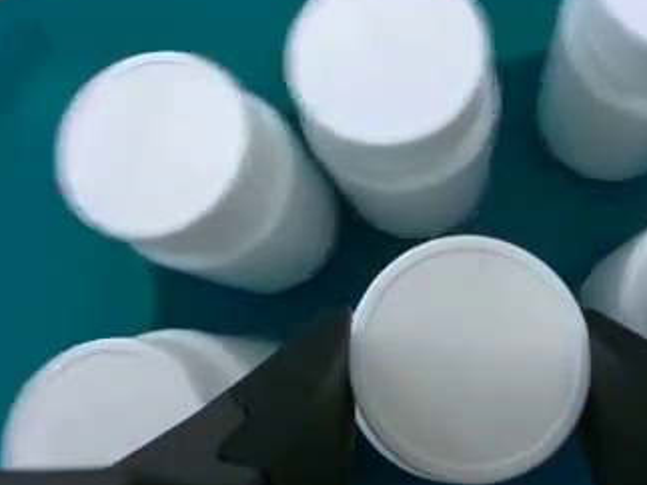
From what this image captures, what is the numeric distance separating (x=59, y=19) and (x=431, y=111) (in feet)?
0.279

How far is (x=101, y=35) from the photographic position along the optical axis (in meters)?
0.146

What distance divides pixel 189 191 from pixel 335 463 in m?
0.054

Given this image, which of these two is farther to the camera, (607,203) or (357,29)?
(607,203)

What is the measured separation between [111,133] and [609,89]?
0.096 meters

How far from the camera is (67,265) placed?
0.154m

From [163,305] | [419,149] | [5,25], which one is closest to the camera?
[419,149]

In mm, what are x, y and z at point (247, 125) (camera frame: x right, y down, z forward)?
(-13, -21, 118)

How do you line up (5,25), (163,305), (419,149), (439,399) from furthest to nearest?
(163,305) → (5,25) → (419,149) → (439,399)

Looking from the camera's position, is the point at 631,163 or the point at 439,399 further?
the point at 631,163

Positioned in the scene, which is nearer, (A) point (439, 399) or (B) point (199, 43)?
(A) point (439, 399)

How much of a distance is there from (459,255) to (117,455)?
0.212 ft

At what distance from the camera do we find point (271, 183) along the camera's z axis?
127 mm

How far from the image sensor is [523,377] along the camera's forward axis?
90mm

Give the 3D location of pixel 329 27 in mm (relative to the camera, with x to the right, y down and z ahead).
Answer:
(1, -39, 117)

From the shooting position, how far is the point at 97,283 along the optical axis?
16.6 centimetres

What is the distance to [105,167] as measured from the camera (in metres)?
0.120

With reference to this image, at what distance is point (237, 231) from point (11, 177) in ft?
0.171

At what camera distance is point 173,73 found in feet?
0.402

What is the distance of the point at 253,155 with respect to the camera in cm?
11.9

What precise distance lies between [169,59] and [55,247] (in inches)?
2.11

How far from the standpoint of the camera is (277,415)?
2.78 inches

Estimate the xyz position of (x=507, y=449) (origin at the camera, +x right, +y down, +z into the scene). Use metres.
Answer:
(0.026, 0.029, 0.089)
